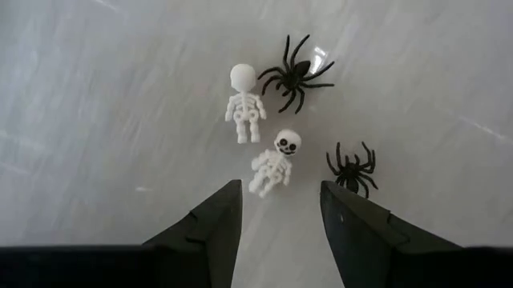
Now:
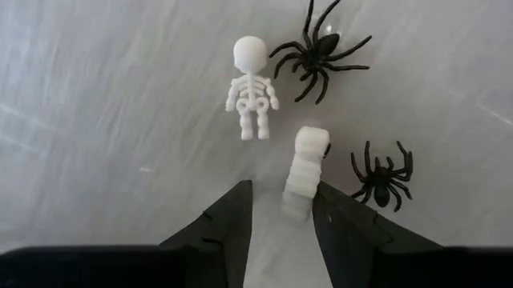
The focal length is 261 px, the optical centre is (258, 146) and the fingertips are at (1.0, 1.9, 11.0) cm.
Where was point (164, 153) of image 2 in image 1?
[175, 156]
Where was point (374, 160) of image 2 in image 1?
[344, 157]
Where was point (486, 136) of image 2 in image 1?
[429, 136]
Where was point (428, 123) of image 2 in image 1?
[384, 127]
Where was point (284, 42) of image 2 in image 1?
[269, 67]
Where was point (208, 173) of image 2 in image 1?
[211, 171]
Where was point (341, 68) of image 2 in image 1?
[313, 86]
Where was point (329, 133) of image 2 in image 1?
[300, 136]
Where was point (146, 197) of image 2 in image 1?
[158, 193]
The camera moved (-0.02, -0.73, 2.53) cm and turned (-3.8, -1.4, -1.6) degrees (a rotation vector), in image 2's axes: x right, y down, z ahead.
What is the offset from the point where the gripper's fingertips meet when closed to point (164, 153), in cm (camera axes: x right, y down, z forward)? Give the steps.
Same point in image 1: (175, 156)
Lens distortion: small
Corrected for the turn = (175, 156) rotated by (3.8, 1.4, 1.6) degrees = (182, 136)
Disparity in x = 182 − 164 = 18 px
Pixels from centre = 182 − 258 = -76 px
Depth = (focal length × move right − pixels from centre × move ahead) ÷ disparity = (261 × (-0.02) − (-76) × 2.53) ÷ 18 = (-5.22 − (-192.28)) ÷ 18 = 187.06 ÷ 18 = 10.4 cm
Right of the camera = (x − centre x) × depth ÷ focal length = (164 − 258) × 10.4 ÷ 261 = -3.7 cm
Down from the camera = (y − centre y) × depth ÷ focal length = (153 − 146) × 10.4 ÷ 261 = 0.3 cm
Offset = (right, down, depth) − fingertips = (-3.7, 0.3, 10.4) − (1.0, 1.9, 11.0) = (-4.7, -1.6, -0.6) cm
Between the fingers? maybe
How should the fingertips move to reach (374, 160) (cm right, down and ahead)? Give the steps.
Same point in image 1: (344, 157)
Lens distortion: small
Corrected for the turn = (344, 157) rotated by (3.8, 1.4, 1.6) degrees = (351, 142)
Disparity in x = 351 − 374 = -23 px
Pixels from centre = 351 − 258 = 93 px
Depth = (focal length × move right − pixels from centre × move ahead) ÷ disparity = (261 × (-0.02) − 93 × 2.53) ÷ (-23) = (-5.22 − 235.29) ÷ (-23) = -240.51 ÷ (-23) = 10.5 cm
Right of the camera = (x − centre x) × depth ÷ focal length = (374 − 258) × 10.5 ÷ 261 = 4.7 cm
Down from the camera = (y − centre y) × depth ÷ focal length = (160 − 146) × 10.5 ÷ 261 = 0.6 cm
Offset = (right, down, depth) − fingertips = (4.7, 0.6, 10.5) − (1.0, 1.9, 11.0) = (3.7, -1.3, -0.5) cm
Between the fingers? maybe
